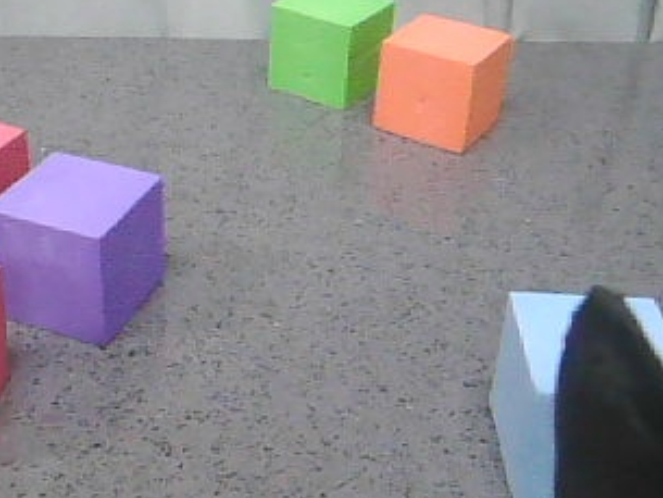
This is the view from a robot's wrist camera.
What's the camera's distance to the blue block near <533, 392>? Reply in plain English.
The estimated depth of the blue block near <533, 392> from the camera is 39.4 centimetres.

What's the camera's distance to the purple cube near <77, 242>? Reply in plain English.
The estimated depth of the purple cube near <77, 242> from the camera is 45.3 centimetres.

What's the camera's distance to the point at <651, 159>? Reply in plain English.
The estimated depth of the point at <651, 159> from the camera is 66.4 centimetres.

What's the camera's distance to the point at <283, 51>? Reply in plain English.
The estimated depth of the point at <283, 51> from the camera is 70.0 centimetres.

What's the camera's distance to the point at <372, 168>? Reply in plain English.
The estimated depth of the point at <372, 168> from the camera is 63.6 centimetres.

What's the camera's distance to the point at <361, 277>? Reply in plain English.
The estimated depth of the point at <361, 277> from the camera is 54.3 centimetres.

